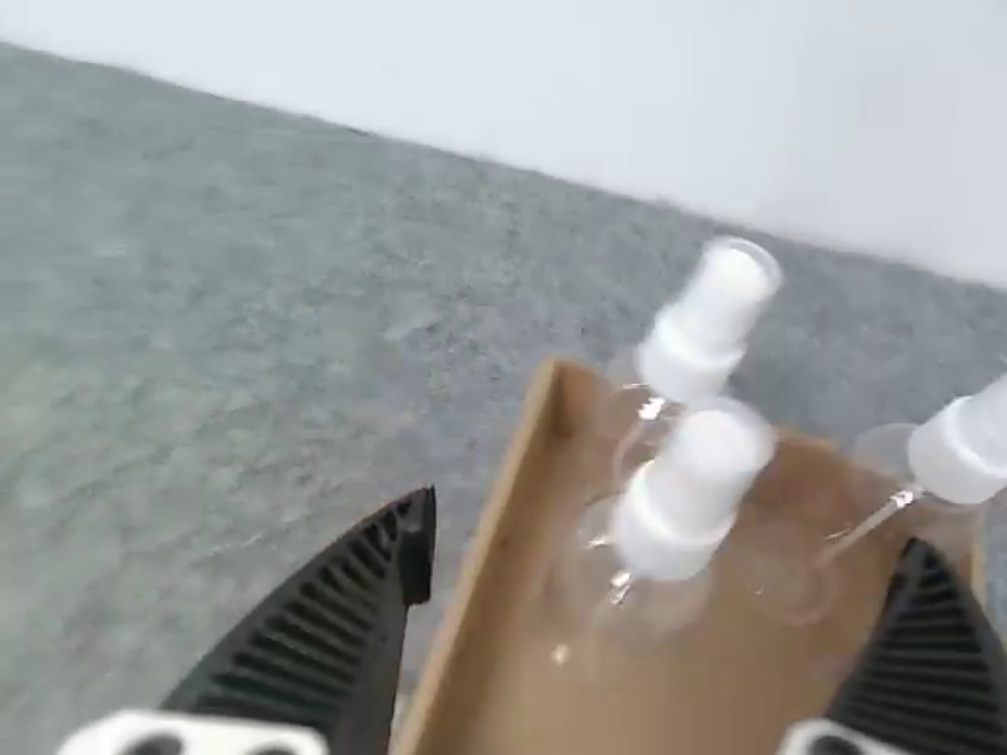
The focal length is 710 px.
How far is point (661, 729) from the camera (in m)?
0.263
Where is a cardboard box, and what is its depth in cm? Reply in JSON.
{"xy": [718, 691], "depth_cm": 27.1}
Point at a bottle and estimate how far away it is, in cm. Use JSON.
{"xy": [683, 362], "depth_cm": 19.3}
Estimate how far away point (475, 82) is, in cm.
38.3
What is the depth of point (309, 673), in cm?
8.5
